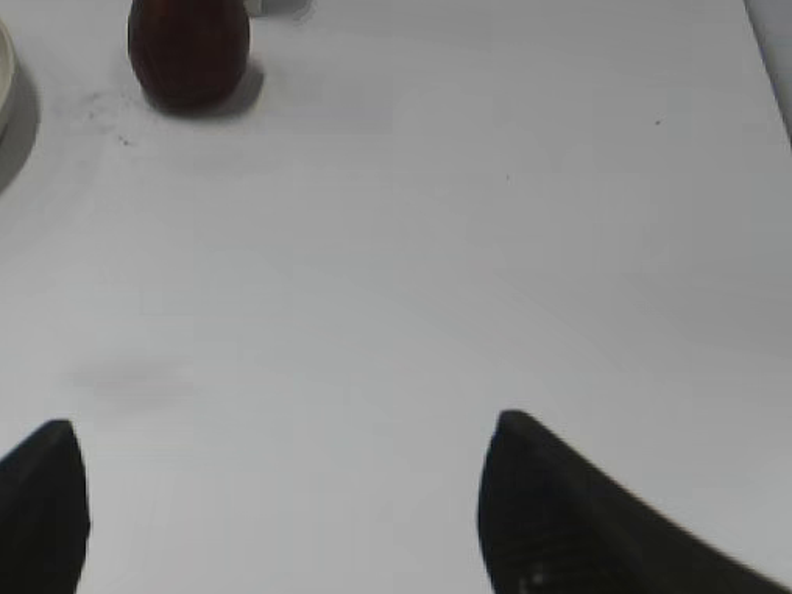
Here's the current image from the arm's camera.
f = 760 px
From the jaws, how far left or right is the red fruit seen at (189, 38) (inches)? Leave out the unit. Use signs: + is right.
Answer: -2.0
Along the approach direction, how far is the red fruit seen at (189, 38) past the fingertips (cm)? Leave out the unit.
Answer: 37.6
